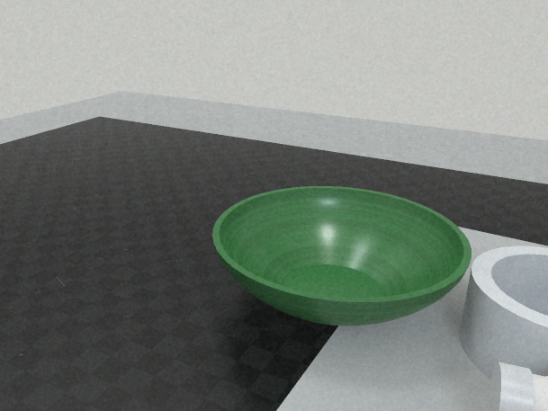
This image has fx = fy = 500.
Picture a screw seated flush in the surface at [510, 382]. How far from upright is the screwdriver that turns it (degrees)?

24°

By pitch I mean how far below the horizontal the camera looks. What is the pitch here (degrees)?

23°

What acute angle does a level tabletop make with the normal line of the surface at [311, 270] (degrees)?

89°

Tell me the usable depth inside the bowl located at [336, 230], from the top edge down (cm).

5 cm

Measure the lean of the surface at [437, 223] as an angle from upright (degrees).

16°

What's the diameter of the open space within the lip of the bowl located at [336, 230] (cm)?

16 cm

